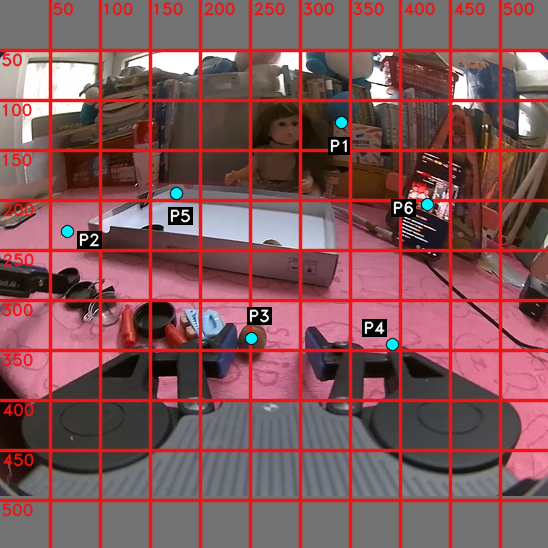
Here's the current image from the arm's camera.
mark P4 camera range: 18cm.
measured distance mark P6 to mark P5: 44cm.
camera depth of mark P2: 33cm.
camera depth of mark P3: 16cm.
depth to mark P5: 46cm.
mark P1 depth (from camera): 51cm.
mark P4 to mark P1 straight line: 53cm.
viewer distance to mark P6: 32cm.
